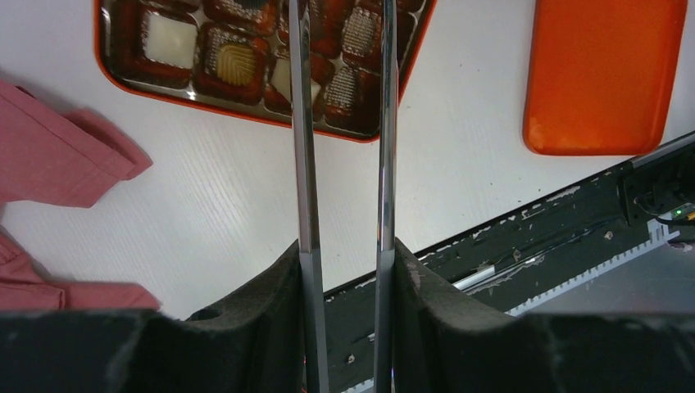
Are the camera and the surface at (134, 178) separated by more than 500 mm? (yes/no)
No
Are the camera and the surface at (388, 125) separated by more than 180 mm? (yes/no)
No
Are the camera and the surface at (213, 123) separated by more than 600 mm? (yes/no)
No
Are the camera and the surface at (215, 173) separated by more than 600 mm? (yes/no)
No
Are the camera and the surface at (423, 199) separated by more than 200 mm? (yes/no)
Yes
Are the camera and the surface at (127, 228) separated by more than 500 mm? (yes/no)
No
